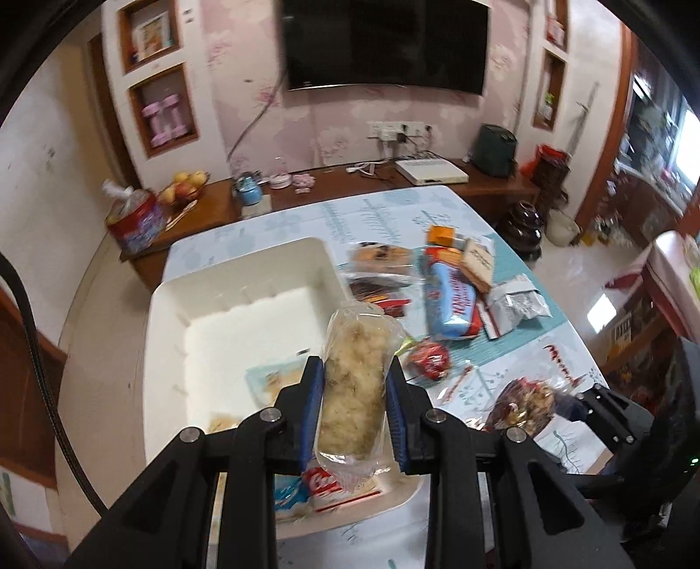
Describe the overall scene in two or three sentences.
A robot's black gripper holds a clear-wrapped, pale food item above a large white container on a table. Assorted packaged snacks lie on the patterned tablecloth to the right, and another gripper is visible at the lower right. Behind the table is a living room wall with a television above a low wooden cabinet.
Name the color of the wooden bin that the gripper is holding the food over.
The bin is white plastic, not wooden.
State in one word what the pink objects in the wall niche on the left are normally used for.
Exercise
I'd like to know the distance between point (x=437, y=462) and the tan cracker pack near (x=479, y=263).
around 0.368 m
